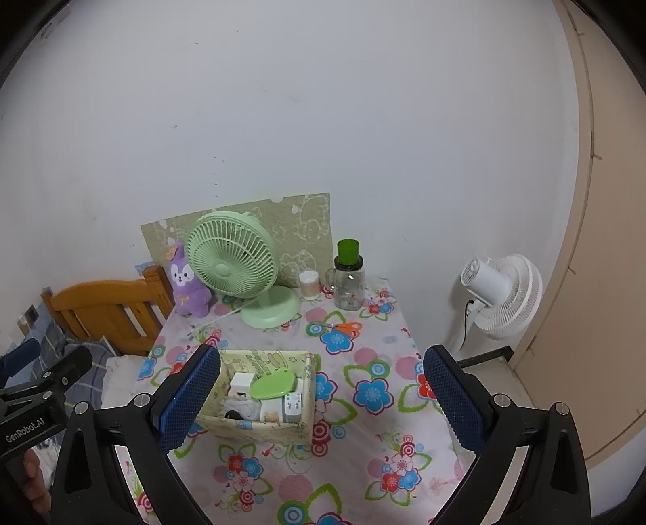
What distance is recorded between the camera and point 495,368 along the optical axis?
3.766 ft

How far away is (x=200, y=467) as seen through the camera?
319 mm

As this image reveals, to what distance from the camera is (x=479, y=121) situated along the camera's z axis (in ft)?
1.684

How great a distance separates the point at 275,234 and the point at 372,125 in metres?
0.399

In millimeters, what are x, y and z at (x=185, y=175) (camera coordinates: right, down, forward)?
(-369, -276, 566)

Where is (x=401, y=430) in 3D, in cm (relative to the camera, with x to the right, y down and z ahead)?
(14.6, 27.9, 37.1)

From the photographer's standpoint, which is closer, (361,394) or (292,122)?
(361,394)

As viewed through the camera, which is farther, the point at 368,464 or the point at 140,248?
the point at 140,248

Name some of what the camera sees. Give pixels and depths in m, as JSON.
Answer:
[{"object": "pale yellow fabric storage box", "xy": [259, 430], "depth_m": 0.325}, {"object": "green oval lid", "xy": [273, 385], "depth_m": 0.427}, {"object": "purple plush rabbit", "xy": [188, 284], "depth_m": 0.642}, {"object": "cotton swab jar", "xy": [309, 284], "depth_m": 0.686}, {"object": "green desk fan", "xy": [238, 262], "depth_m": 0.473}, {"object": "white floor fan", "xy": [505, 295], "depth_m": 0.609}]

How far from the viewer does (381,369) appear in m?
0.495

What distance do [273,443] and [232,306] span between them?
17.58 inches

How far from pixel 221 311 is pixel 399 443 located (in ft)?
1.940

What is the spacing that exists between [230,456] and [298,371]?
0.223 meters

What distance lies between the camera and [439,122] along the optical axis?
0.528 metres

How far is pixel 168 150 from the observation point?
0.518 m

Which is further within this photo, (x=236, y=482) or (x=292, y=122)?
(x=292, y=122)

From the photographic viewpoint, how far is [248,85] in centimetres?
45.4

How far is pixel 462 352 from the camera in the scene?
113.6 cm
